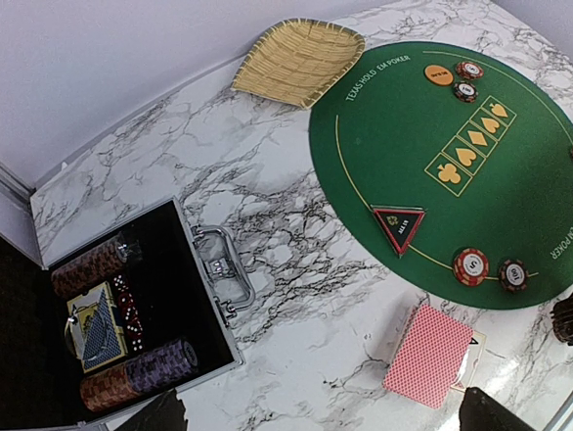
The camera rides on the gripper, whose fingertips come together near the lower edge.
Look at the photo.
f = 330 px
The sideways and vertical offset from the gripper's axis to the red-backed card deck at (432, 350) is 10.8 centimetres to the right and 12.9 centimetres down.
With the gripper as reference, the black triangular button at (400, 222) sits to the right.
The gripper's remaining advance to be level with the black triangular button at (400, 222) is 28.6 centimetres.
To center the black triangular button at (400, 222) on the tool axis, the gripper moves 9.3 centimetres to the right and 4.8 centimetres down.
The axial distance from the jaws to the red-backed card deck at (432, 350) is 16.0 centimetres.
